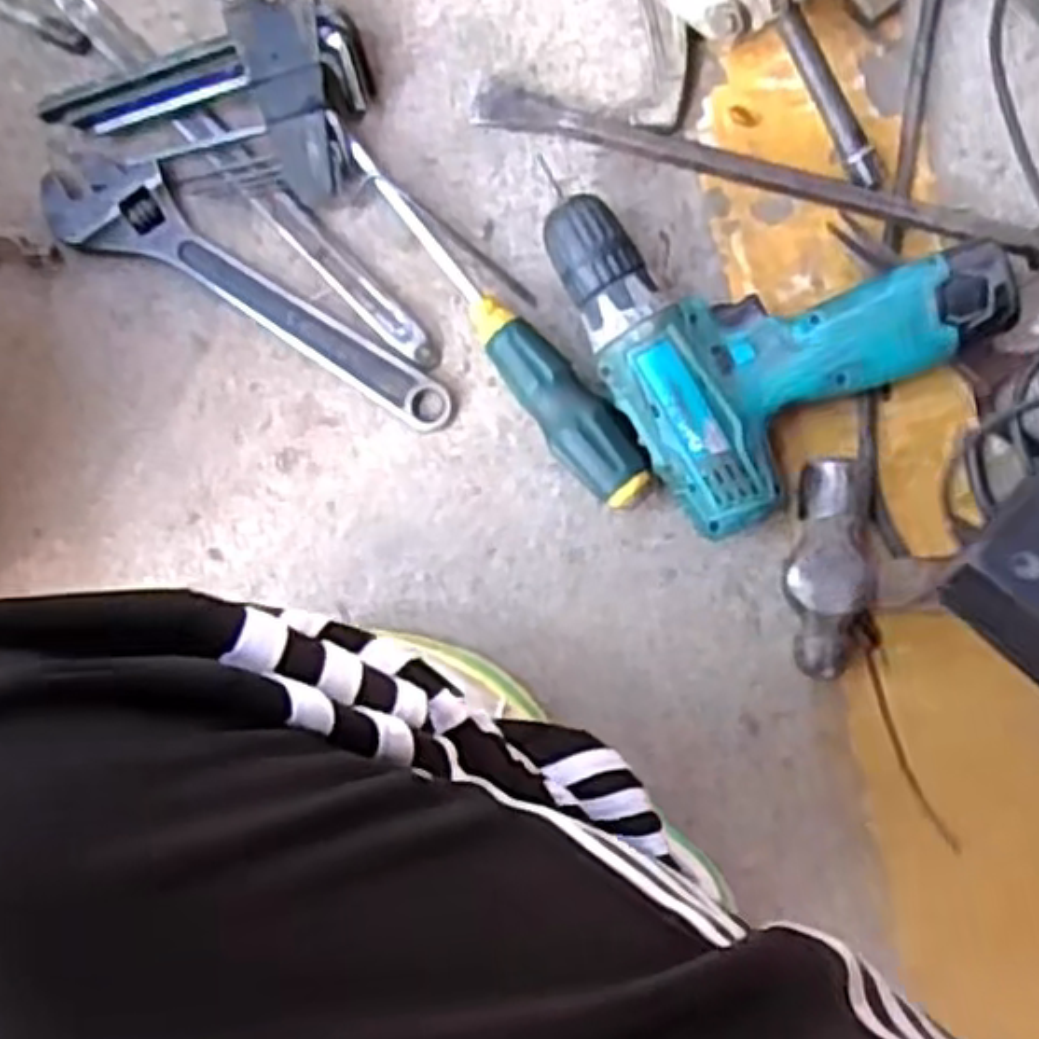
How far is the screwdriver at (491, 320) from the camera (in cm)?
64.4
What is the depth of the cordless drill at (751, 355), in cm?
62.6
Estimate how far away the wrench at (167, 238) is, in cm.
65.6
